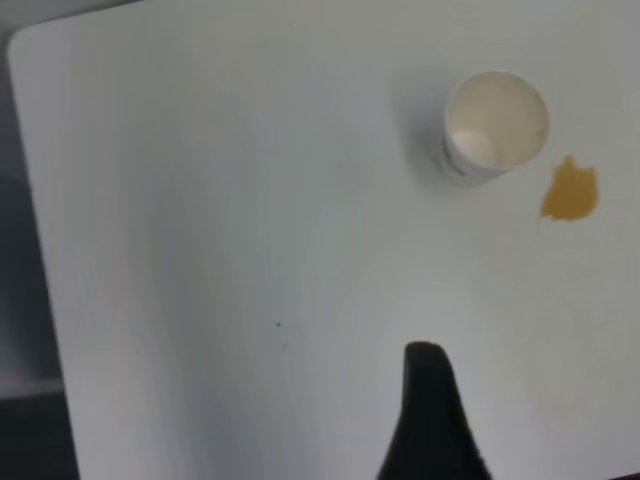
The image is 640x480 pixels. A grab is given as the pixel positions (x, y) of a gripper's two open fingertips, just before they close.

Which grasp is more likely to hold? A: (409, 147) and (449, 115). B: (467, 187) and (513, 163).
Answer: B

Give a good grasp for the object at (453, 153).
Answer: [[428, 128], [499, 194]]

